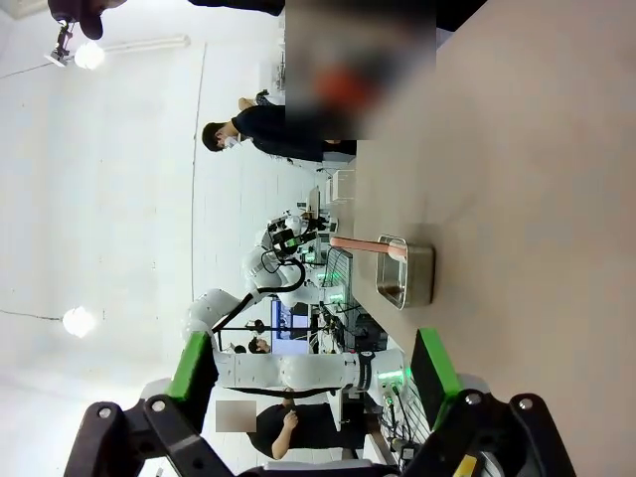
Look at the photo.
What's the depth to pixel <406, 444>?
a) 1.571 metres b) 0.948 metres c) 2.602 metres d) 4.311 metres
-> b
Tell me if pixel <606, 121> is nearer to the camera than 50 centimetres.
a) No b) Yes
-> b
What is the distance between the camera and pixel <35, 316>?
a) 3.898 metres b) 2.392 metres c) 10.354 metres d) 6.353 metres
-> a
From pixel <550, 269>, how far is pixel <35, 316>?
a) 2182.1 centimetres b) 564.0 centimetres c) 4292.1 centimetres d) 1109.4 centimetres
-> b
